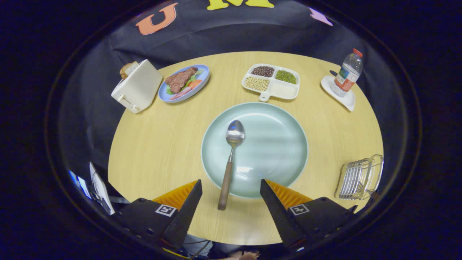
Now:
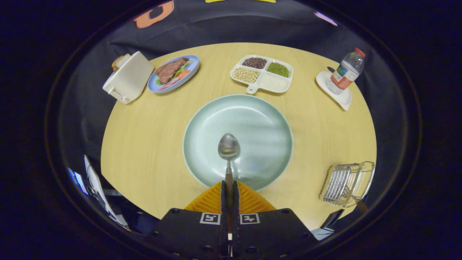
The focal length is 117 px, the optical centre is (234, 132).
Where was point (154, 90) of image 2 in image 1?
[166, 100]
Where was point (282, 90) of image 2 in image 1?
[292, 97]
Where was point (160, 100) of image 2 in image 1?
[173, 110]
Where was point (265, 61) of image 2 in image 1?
[272, 69]
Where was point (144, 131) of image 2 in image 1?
[156, 140]
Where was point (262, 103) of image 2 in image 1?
[275, 109]
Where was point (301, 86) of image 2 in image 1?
[309, 91]
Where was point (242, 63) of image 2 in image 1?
[251, 72]
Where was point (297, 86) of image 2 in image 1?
[304, 92]
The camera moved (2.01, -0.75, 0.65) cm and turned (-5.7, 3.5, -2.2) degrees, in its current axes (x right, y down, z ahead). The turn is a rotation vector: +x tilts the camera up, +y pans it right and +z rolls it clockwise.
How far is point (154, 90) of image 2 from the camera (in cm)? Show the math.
Match in image 1: (166, 100)
Lens distortion: too large to triangulate
Estimated depth ≈ 28.8 cm
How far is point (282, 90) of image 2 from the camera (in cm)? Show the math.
Match in image 1: (292, 97)
Lens distortion: too large to triangulate
Estimated depth ≈ 24.8 cm
